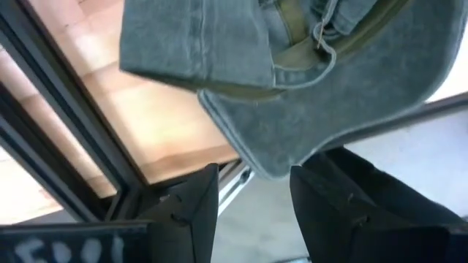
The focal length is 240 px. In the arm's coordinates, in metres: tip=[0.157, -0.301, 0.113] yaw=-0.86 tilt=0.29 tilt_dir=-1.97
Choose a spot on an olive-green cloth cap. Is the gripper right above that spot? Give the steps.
Olive-green cloth cap: pixel (306, 95)
Spot straight below the gripper: (246, 136)
Gap right in the image ≈ 0.049 m
Gap up in the image ≈ 0.005 m
Image right, in the arm's axes = (cos(yaw), sin(yaw)) = (cos(-0.86), sin(-0.86)) = (0.652, -0.758)
Image up, in the arm's axes = (-sin(yaw), cos(yaw)) = (0.758, 0.652)
Move = gap right * image right + gap up * image up = 0.049 * (0.652, -0.758) + 0.005 * (0.758, 0.652) = (0.036, -0.034) m
New position = tip + move = (0.157, -0.301) + (0.036, -0.034) = (0.193, -0.335) m
Distance to move = sqrt(0.036^2 + (-0.034)^2) = 0.050 m
Lined up (within 0.02 m)? 0.050 >= 0.02, so no
